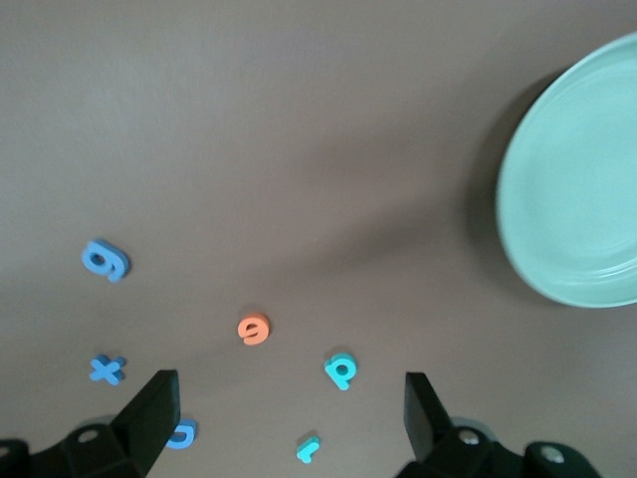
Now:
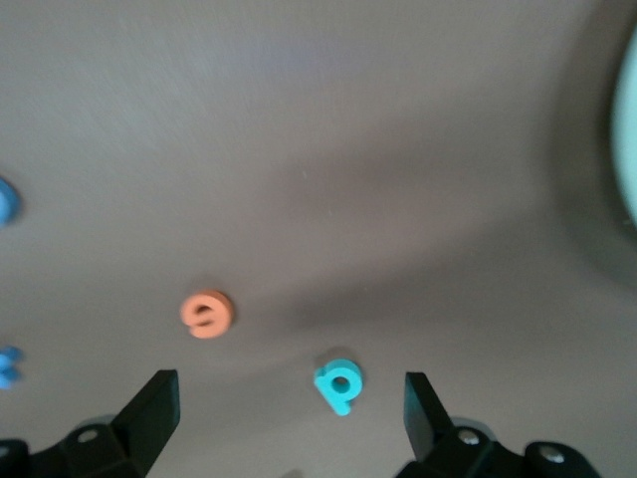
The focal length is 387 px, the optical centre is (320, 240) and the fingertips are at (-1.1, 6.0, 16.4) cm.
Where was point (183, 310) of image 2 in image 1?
[239, 328]
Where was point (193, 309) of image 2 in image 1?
[245, 326]
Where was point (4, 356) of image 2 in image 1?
[116, 363]
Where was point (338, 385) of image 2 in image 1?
[340, 370]
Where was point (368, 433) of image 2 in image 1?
[362, 401]
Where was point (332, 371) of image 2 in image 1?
[336, 361]
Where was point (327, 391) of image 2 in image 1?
[333, 375]
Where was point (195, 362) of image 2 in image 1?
[246, 361]
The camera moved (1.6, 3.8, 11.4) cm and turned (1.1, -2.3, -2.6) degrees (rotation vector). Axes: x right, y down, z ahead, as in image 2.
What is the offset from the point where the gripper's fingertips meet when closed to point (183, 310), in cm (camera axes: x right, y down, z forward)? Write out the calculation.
In image 1: (239, 328)
Lens distortion: small
Without the rotation = (239, 328) rotated by (-1.1, 2.3, 2.6) degrees = (251, 332)
Parallax in x = 251 - 183 = 68 px
Pixels from centre = 251 - 320 = -69 px
Depth = (focal length · move right - pixels from centre · move ahead) / parallax = (387 · 1.6 - (-69) · 11.4) / 68 = (619.2 - (-786.6)) / 68 = 1405.8 / 68 = 20.7 cm
Right of the camera = (x - centre x) · depth / focal length = (183 - 320) · 20.7 / 387 = -7.3 cm
Down from the camera = (y - centre y) · depth / focal length = (310 - 240) · 20.7 / 387 = 3.7 cm
Offset = (right, down, depth) - fingertips = (-7.3, 3.7, 20.7) - (-1.1, 6.0, 16.4) = (-6.2, -2.3, 4.3) cm
Is that point where the fingertips would close? no
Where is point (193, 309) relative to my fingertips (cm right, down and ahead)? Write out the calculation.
In image 1: (245, 326)
Lens distortion: small
Without the rotation = (245, 326) rotated by (-1.1, 2.3, 2.6) degrees = (257, 330)
Parallax in x = 257 - 193 = 64 px
Pixels from centre = 257 - 320 = -63 px
Depth = (focal length · move right - pixels from centre · move ahead) / parallax = (387 · 1.6 - (-63) · 11.4) / 64 = (619.2 - (-718.2)) / 64 = 1337.4 / 64 = 20.9 cm
Right of the camera = (x - centre x) · depth / focal length = (193 - 320) · 20.9 / 387 = -6.9 cm
Down from the camera = (y - centre y) · depth / focal length = (309 - 240) · 20.9 / 387 = 3.7 cm
Offset = (right, down, depth) - fingertips = (-6.9, 3.7, 20.9) - (-1.1, 6.0, 16.4) = (-5.8, -2.3, 4.5) cm
Is that point where the fingertips would close? no
